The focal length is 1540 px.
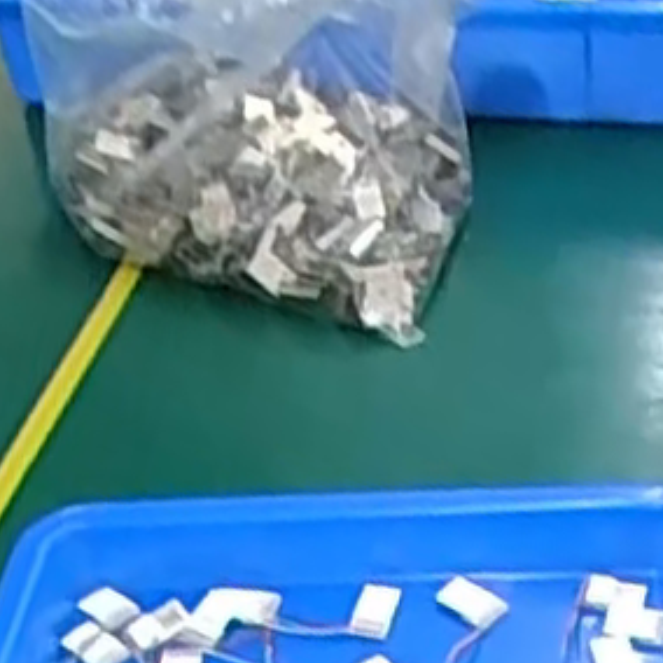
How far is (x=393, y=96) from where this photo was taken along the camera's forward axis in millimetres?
657

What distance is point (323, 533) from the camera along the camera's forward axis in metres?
0.479

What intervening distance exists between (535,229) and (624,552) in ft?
0.781

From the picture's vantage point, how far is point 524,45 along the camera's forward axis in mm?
694

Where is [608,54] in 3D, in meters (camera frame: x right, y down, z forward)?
(0.123, -0.123, 0.691)

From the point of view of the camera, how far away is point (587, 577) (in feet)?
1.525

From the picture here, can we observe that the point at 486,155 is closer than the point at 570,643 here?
No

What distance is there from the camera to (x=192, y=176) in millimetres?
656

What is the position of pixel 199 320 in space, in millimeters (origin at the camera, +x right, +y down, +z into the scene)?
(-53, -4, 636)

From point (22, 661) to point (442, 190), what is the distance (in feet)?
0.931

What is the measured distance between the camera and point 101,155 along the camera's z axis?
679mm

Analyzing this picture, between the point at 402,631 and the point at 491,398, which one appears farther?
the point at 491,398

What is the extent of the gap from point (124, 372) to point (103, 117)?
0.119m

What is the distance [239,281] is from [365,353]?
0.060 meters

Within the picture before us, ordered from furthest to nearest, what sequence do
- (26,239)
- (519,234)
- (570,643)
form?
(26,239), (519,234), (570,643)

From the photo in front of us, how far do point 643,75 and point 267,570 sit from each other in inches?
12.92

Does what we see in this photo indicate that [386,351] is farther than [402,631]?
Yes

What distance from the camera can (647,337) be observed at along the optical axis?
1.961ft

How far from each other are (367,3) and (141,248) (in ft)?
0.453

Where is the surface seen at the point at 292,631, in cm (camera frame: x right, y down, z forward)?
(-1.2, 9.0, 46.2)

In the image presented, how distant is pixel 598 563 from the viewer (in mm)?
467

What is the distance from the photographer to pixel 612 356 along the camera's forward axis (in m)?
0.599

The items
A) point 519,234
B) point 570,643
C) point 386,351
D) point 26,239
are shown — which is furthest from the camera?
point 26,239
